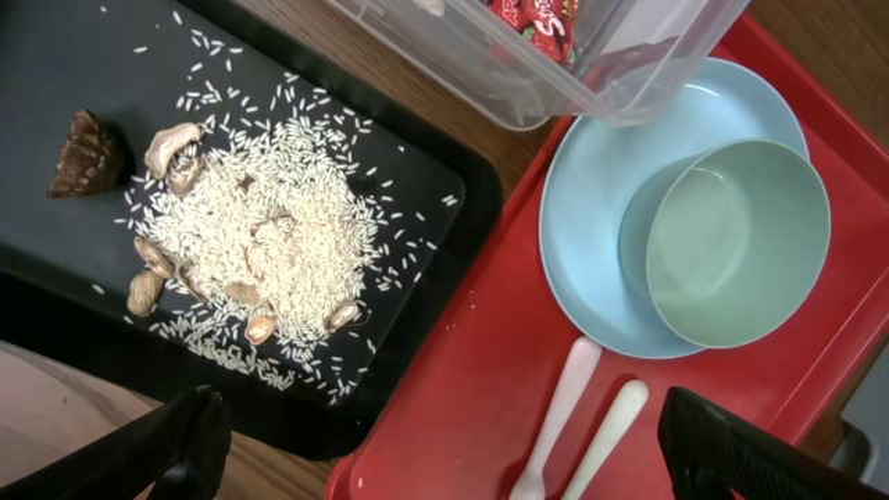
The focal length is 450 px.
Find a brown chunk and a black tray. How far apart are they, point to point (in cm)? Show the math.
Brown chunk: pixel (88, 153), depth ~ 20.7 cm
Black tray: pixel (417, 181), depth ~ 26.1 cm
Difference in the image plane ~ 15.0 cm
Depth difference = 26.1 - 20.7 = 5.4 cm
Straight-line distance = sqrt(difference in the image plane**2 + depth difference**2) = sqrt(15.0**2 + 5.4**2) = 15.9 cm
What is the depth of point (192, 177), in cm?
23.3
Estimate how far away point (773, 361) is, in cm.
33.4
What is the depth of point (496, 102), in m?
0.26
